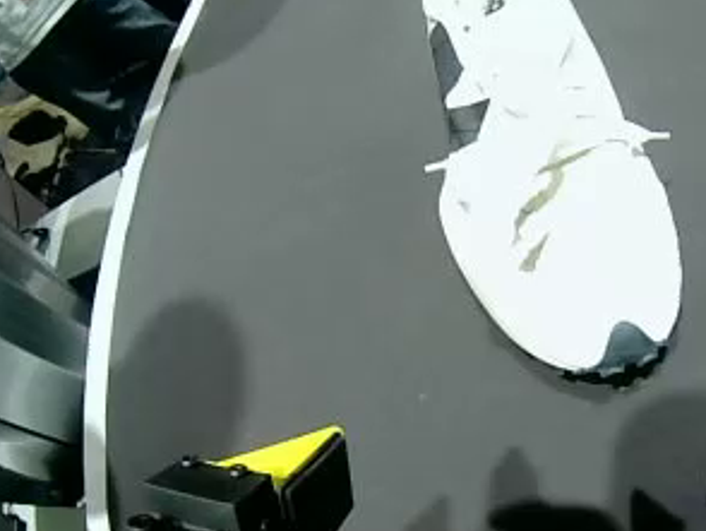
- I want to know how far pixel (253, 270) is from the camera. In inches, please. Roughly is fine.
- 13 inches
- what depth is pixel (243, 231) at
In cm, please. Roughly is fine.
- 36 centimetres
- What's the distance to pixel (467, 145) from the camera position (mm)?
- 247 millimetres
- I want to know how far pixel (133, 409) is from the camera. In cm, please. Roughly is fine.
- 34 centimetres
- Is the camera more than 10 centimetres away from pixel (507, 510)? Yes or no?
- yes
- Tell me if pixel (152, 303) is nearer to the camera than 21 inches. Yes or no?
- yes
